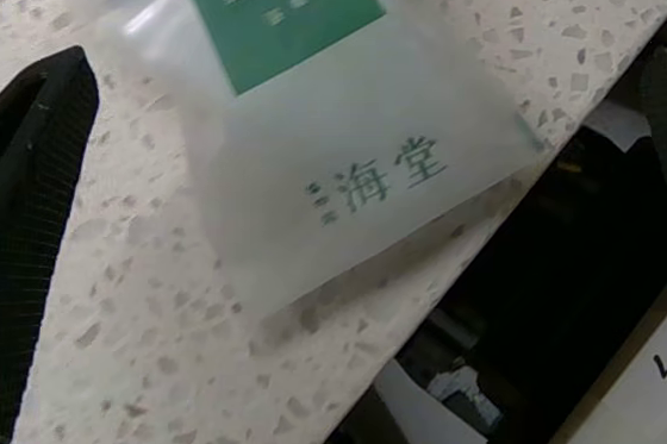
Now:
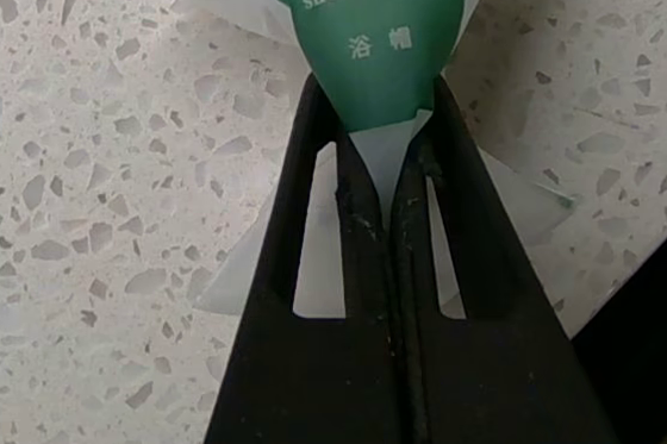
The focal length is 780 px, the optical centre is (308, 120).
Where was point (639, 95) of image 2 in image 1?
[514, 42]
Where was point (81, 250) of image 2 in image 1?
hidden
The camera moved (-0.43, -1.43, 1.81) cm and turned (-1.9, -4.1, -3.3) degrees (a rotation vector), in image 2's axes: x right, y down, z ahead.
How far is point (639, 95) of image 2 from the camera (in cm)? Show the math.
Same point in image 1: (514, 42)
Lens distortion: small
Corrected for the turn = (514, 42) rotated by (1.9, 4.1, 3.3) degrees = (581, 28)
Disparity in y = 28 - 95 = -67 px
Pixels from centre = 28 - 120 = -92 px
Depth = (focal length · move down - pixels from centre · move ahead) / disparity = (780 · (-1.43) - (-92) · 1.81) / (-67) = (-1115.4 - (-166.52)) / (-67) = -948.88 / (-67) = 14.2 cm
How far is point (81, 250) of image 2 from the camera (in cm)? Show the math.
Same point in image 1: hidden, so can't triangulate
Depth ≈ 13.9 cm
